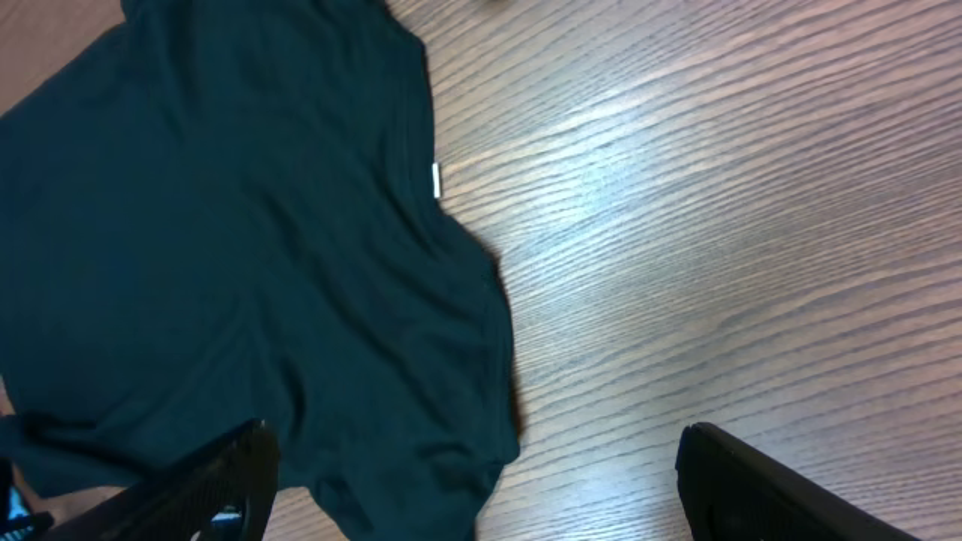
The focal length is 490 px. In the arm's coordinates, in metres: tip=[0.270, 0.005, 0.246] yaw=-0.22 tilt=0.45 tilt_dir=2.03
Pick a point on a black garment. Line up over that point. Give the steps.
Black garment: at (245, 277)
Going straight down, the gripper lands at: (585, 289)
Error right in the picture: about -0.295 m
Error up in the picture: about -0.002 m
Picture right, in the arm's axes = (cos(yaw), sin(yaw)) = (cos(-0.22), sin(-0.22)) = (0.976, -0.218)
Picture up, in the arm's axes = (-sin(yaw), cos(yaw)) = (0.218, 0.976)
Move = error right * picture right + error up * picture up = -0.295 * (0.976, -0.218) + (-0.002) * (0.218, 0.976) = (-0.288, 0.062) m
Goal = tip + move = (0.270, 0.005) + (-0.288, 0.062) = (-0.018, 0.067) m
Length of the move = sqrt((-0.288)^2 + 0.062^2) = 0.295 m
Lined up before the move (within 0.02 m)? 0.295 >= 0.02, so no
